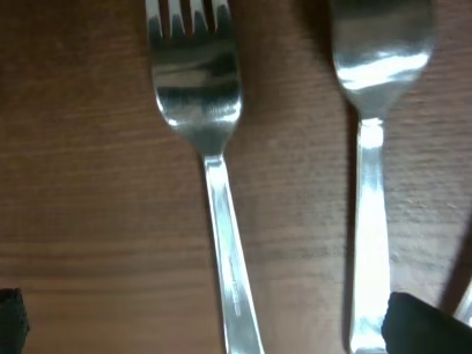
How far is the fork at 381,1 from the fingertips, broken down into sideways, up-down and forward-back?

right 4.9 cm, then up 7.1 cm, then forward 4.1 cm

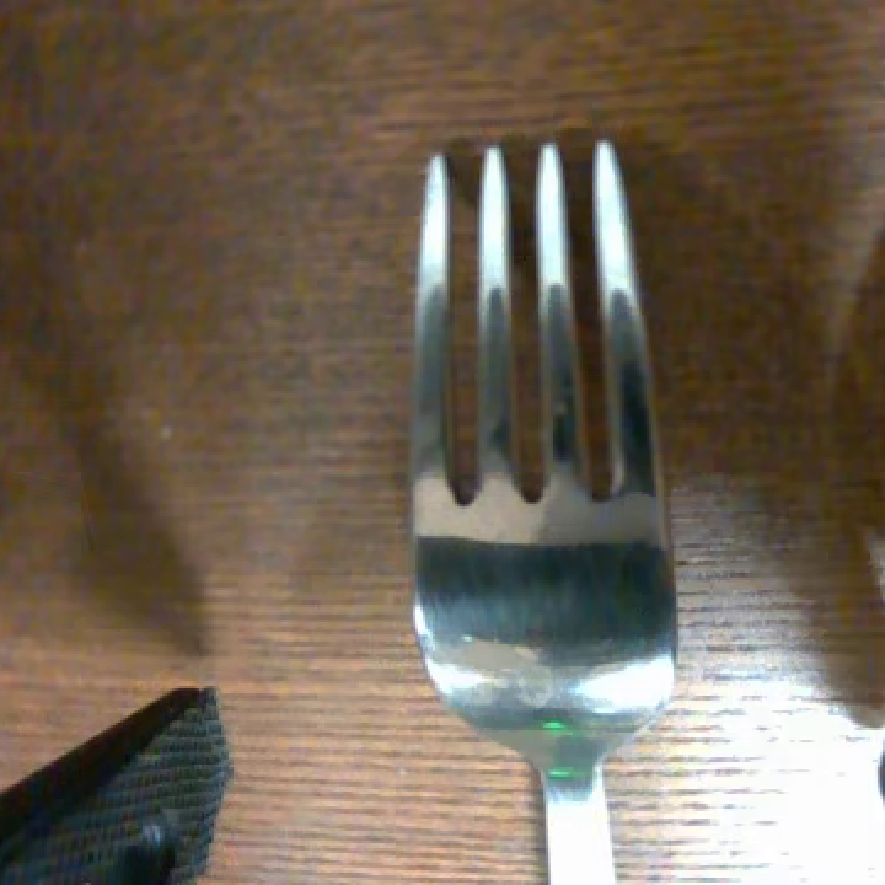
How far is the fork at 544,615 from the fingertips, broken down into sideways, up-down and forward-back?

right 0.0 cm, then up 2.2 cm, then back 0.7 cm

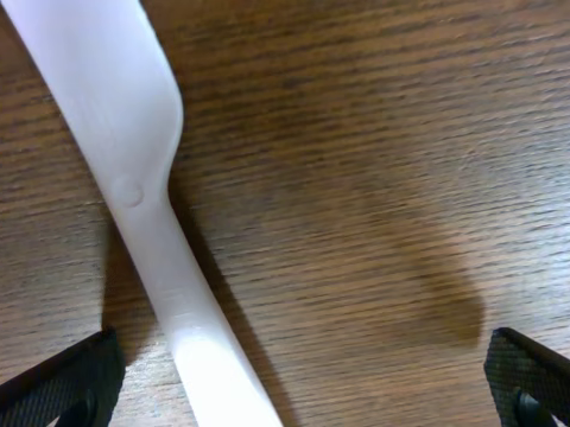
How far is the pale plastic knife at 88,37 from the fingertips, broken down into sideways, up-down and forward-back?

left 3.7 cm, then up 7.1 cm, then forward 0.3 cm

